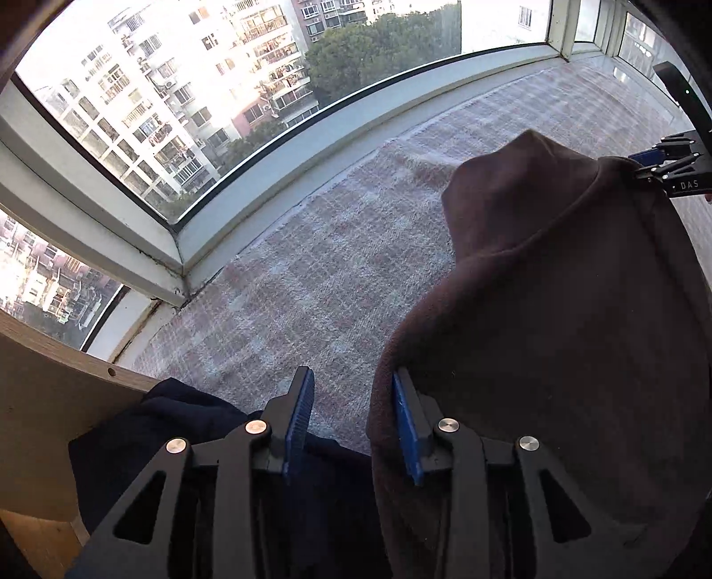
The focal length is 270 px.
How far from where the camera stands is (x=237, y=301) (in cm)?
19.6

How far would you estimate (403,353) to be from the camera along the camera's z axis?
0.12 m

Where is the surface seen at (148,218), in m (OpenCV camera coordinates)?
(-0.200, -0.078, 0.199)

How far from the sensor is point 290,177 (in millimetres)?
230

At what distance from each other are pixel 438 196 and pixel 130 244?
0.26m

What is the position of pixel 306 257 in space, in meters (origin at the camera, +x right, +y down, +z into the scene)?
(-0.036, -0.031, 0.196)

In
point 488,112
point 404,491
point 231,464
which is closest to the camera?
point 231,464

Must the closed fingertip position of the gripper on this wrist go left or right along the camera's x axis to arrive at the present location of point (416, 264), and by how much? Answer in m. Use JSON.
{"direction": "right", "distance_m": 0.040}

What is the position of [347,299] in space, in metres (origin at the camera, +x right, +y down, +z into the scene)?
(-0.006, 0.000, 0.179)

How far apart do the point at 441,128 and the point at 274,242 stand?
18.8 centimetres

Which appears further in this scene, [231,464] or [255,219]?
[255,219]

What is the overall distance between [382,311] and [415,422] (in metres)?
0.10

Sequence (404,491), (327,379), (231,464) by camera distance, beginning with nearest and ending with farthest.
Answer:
1. (231,464)
2. (404,491)
3. (327,379)

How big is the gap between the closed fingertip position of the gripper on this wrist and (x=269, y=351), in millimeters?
77

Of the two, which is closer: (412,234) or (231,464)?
(231,464)

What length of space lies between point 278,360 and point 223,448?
11.7 centimetres

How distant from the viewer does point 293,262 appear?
7.74 inches

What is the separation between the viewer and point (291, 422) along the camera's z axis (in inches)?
3.05

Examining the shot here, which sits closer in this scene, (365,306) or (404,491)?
(404,491)

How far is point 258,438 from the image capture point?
0.220 feet

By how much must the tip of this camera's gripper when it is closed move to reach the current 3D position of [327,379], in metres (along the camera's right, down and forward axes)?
(-0.017, 0.015, 0.036)

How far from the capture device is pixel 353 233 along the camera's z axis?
0.20 meters

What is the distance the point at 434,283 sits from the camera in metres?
0.17

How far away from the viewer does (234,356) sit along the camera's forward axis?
0.605ft

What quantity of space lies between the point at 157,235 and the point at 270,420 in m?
0.23

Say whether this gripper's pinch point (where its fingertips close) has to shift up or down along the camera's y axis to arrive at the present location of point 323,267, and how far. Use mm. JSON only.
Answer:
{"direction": "up", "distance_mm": 57}

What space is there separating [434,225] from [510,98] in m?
0.23
